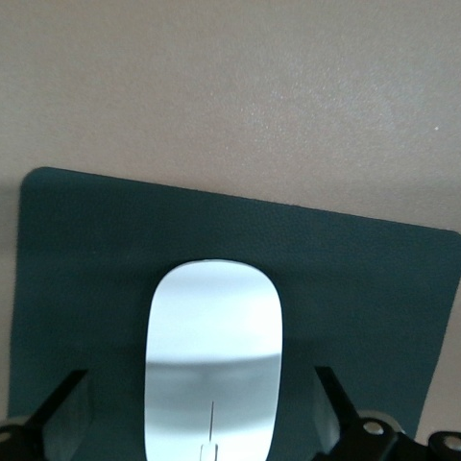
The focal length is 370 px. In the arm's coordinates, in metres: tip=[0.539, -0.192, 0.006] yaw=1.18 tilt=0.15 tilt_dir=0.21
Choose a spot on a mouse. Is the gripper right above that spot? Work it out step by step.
Mouse: pixel (214, 359)
Spot straight below the gripper: (204, 370)
Error right in the picture ≈ 0.005 m
Error up in the picture ≈ 0.004 m
Picture right, in the arm's axes = (cos(yaw), sin(yaw)) = (cos(1.18), sin(1.18)) = (0.381, 0.925)
Picture up, in the arm's axes = (-sin(yaw), cos(yaw)) = (-0.925, 0.381)
Move = error right * picture right + error up * picture up = 0.005 * (0.381, 0.925) + 0.004 * (-0.925, 0.381) = (-0.002, 0.006) m
Goal = tip + move = (0.539, -0.192) + (-0.002, 0.006) = (0.537, -0.186) m
Length of the move = sqrt((-0.002)^2 + 0.006^2) = 0.006 m
Lined up (within 0.02 m)? 0.006 < 0.02, so yes
